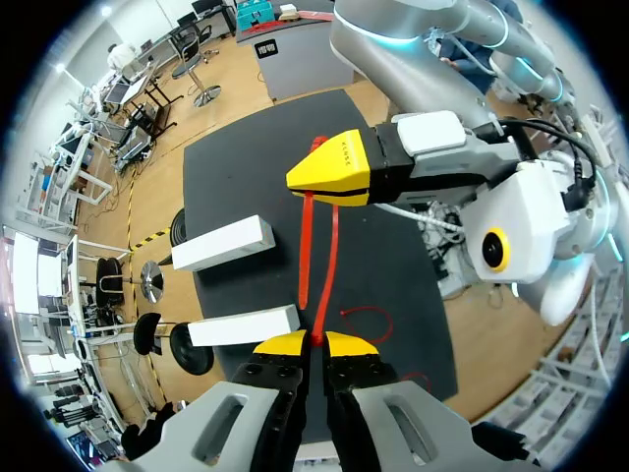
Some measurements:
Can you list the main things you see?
I see a dark table, two white blocks, a red strap or cord, gripper fingers with yellow tips, another robot arm, and some stools and lab equipment.

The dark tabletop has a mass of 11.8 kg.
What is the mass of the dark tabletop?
11.8 kg

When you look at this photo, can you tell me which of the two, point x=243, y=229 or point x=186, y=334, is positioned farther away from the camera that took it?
point x=186, y=334

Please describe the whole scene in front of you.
A fisheye view looks over a dark table in a lab-like room with a wood-toned floor. My yellow-tipped gripper fingers and another arm's yellow-tipped gripper are both at a red strap or cord, with two white blocks lying to the left. Stools, desks and equipment surround the table.

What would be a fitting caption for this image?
Robot grippers handling a red cord

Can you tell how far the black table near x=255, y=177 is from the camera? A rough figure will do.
24 inches

